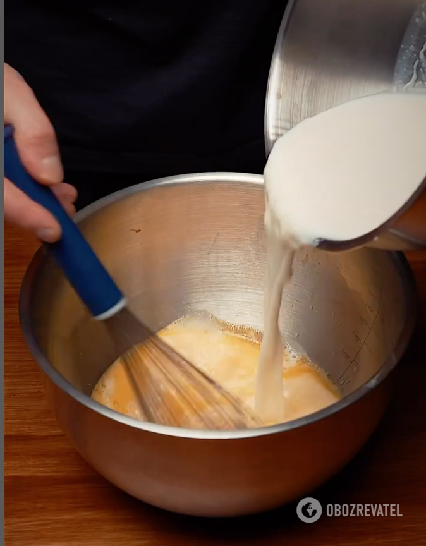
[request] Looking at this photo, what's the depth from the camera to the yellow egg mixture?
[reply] 753 millimetres
